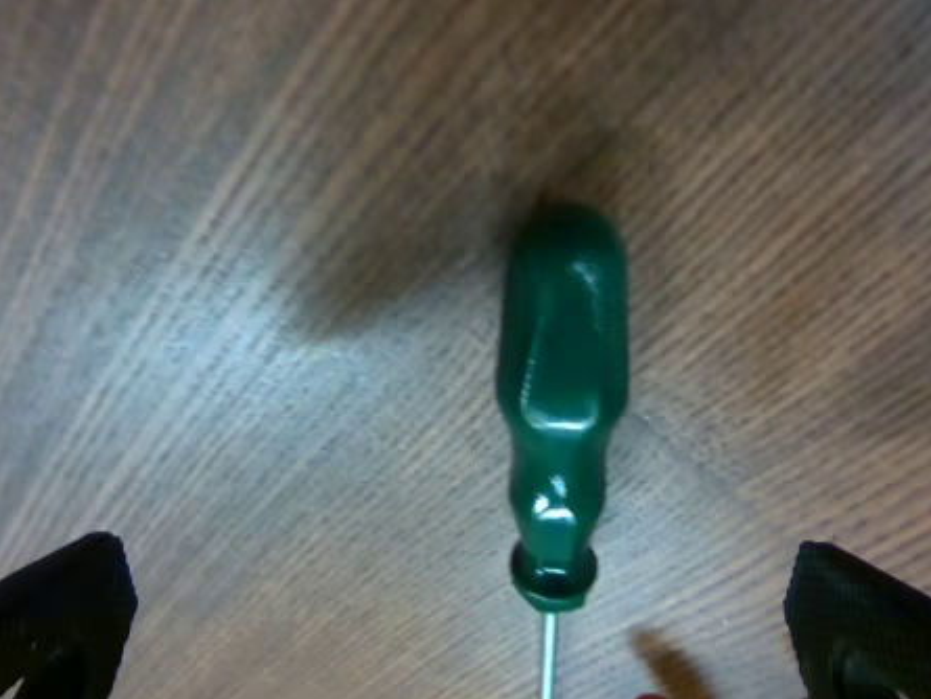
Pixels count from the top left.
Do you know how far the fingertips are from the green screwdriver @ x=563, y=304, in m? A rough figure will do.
roughly 0.04m
